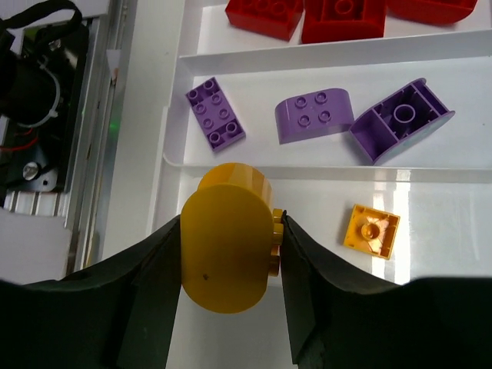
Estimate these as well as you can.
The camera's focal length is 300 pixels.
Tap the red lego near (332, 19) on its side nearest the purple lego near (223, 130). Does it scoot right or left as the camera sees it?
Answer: right
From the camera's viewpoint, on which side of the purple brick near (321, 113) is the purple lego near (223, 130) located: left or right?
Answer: left
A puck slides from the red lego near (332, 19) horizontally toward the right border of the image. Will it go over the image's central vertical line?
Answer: no
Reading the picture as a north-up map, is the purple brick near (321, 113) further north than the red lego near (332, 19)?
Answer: no
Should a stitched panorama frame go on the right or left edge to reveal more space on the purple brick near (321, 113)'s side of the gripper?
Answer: right
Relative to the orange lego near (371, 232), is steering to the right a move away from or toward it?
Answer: toward
